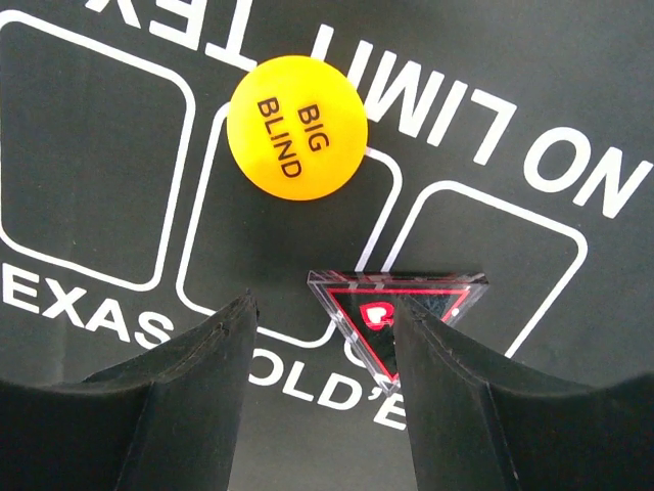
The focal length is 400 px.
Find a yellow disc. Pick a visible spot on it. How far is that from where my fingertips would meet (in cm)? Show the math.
Where the fingertips would meet: at (323, 303), depth ≈ 14.9 cm
Yellow disc: at (296, 118), depth ≈ 13.6 cm
Ahead = object depth - fingertip depth = 13.6 - 14.9 = -1.3 cm
Right of the fingertips ≈ -0.9 cm
Down from the fingertips ≈ -6.4 cm
Total distance = sqrt(ahead^2 + right^2 + down^2) = sqrt((-1.3)^2 + (-0.9)^2 + (-6.4)^2) = 6.6 cm
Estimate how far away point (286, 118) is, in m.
0.136
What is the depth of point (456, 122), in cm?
13.7
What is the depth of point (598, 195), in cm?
14.5
